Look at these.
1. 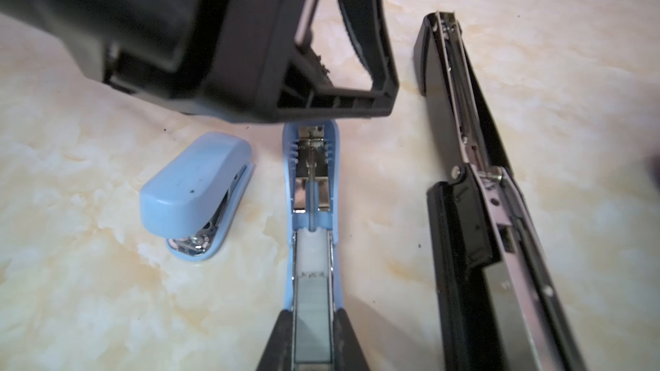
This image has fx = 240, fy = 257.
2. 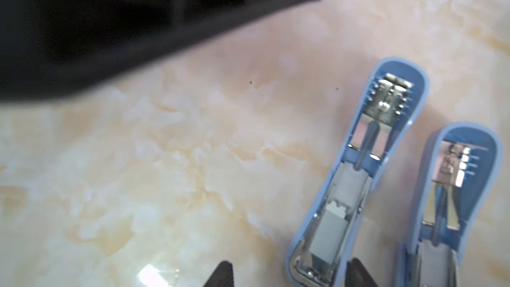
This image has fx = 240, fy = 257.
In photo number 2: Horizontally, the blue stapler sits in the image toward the right.
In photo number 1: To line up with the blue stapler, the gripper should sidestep left.
